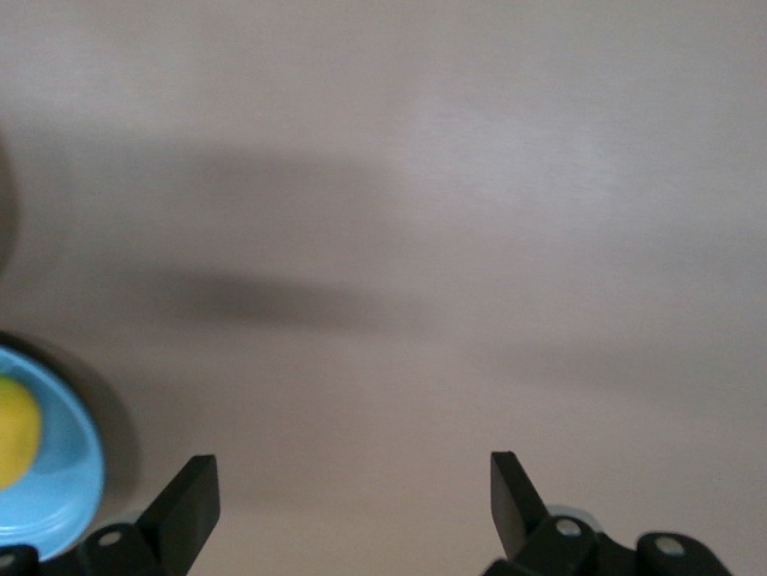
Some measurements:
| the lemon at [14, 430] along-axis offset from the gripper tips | 15 cm |
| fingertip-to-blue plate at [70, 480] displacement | left by 24 cm / down by 11 cm / forward by 19 cm |
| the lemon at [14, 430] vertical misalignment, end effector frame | down by 6 cm |
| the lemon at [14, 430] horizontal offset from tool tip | left by 25 cm |
